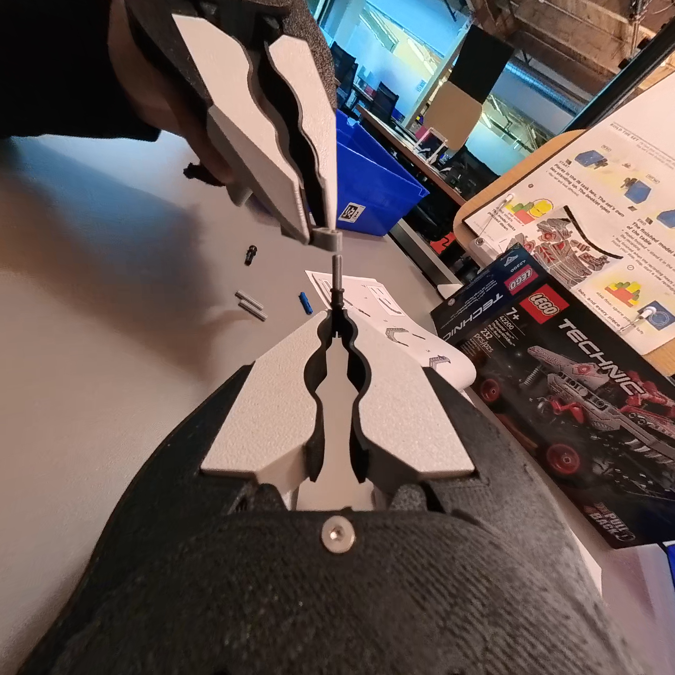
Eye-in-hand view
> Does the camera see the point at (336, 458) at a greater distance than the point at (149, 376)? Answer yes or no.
Yes
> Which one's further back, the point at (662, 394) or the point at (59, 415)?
point at (662, 394)
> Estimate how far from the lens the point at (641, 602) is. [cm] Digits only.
26.5
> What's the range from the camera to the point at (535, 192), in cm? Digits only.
41.8
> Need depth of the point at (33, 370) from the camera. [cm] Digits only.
12.4
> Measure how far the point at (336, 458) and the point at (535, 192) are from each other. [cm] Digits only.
47.6
